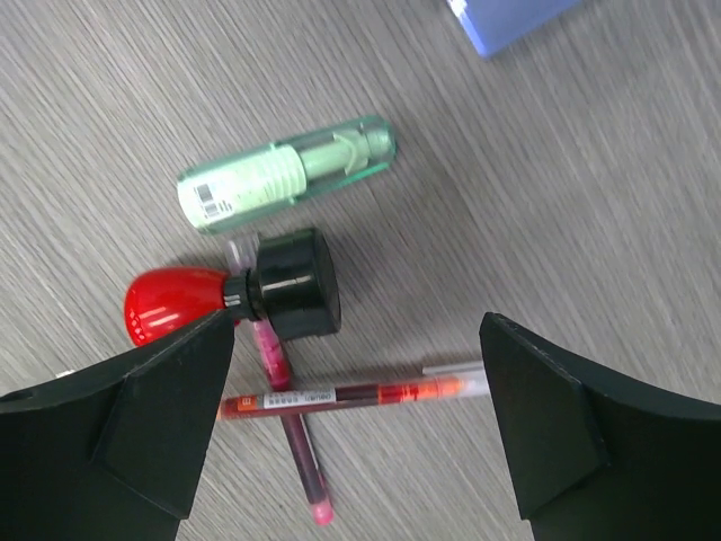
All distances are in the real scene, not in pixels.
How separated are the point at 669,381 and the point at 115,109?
27.2 centimetres

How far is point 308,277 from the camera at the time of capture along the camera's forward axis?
0.151m

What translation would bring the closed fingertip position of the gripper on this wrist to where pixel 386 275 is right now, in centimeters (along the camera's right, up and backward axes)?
(1.3, 1.6, -4.2)

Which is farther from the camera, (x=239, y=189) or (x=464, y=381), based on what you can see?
(x=464, y=381)

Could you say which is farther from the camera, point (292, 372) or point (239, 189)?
point (292, 372)

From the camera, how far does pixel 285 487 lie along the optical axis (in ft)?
0.693

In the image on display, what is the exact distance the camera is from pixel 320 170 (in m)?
0.168

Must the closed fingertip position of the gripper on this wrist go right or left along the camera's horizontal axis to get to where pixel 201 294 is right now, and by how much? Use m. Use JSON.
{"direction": "left", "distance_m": 0.056}

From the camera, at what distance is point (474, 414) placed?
0.207m

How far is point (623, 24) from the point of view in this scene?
0.568 ft

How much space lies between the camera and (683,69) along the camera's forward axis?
178 mm

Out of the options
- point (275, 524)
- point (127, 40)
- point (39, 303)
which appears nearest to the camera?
point (127, 40)

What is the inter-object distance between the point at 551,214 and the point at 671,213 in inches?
2.13

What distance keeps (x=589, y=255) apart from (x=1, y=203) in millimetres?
248

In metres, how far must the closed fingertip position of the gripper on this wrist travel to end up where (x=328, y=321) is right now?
0.012

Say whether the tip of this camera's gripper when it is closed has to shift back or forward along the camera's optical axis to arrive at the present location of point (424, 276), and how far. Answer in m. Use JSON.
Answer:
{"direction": "forward", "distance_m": 0.043}

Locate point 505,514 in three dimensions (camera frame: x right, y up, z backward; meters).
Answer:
(0.072, -0.123, -0.220)

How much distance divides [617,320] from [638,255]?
0.101 ft

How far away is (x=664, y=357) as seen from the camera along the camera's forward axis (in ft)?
0.674

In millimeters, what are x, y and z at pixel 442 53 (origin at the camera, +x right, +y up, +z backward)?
(32, 85, -173)

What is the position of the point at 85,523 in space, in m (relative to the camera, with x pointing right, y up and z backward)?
(-0.048, -0.044, -0.075)

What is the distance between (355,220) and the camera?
0.608 feet

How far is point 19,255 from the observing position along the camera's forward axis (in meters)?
0.182

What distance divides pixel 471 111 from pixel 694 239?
0.116 metres

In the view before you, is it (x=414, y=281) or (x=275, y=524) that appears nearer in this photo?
(x=414, y=281)

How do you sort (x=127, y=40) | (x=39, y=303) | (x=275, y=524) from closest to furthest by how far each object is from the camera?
1. (x=127, y=40)
2. (x=39, y=303)
3. (x=275, y=524)

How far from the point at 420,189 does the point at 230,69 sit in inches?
3.50
